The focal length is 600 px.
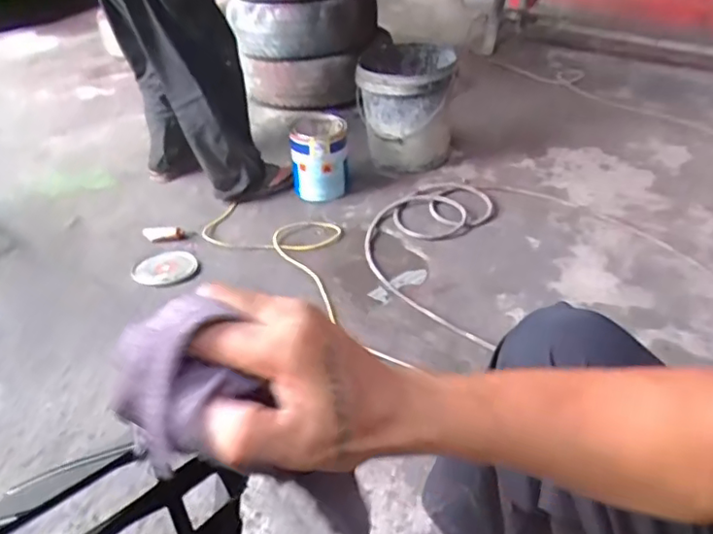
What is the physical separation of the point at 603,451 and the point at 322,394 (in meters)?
0.167

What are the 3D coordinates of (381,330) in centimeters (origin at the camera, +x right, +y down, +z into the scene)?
(5.2, 13.4, 126.1)

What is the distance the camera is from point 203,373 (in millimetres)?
304

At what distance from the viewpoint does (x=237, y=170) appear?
5.439 feet

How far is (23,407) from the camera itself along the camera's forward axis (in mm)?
1110

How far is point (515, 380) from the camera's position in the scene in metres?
0.359

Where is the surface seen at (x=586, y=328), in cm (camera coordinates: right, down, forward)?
(19.2, 5.2, 50.3)

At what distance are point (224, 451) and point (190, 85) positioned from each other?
1.361 meters

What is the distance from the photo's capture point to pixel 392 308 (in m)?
1.308

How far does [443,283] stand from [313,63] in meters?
1.103

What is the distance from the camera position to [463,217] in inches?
62.22

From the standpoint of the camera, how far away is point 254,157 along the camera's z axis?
5.395ft

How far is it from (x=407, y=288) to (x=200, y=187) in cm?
76.1

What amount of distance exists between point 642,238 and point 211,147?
1139 mm

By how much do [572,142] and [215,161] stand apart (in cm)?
107.2

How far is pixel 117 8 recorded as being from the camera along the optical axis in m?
1.500

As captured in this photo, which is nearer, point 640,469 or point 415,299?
point 640,469

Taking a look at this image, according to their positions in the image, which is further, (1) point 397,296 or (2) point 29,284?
(2) point 29,284

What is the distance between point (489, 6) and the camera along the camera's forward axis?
256.9 cm

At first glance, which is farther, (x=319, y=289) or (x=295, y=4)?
(x=295, y=4)

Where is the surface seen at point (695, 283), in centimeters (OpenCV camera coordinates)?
(75.5, 3.8, 134.0)

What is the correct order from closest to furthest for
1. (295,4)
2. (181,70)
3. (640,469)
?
(640,469), (181,70), (295,4)

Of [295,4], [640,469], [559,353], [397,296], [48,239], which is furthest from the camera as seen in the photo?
[295,4]
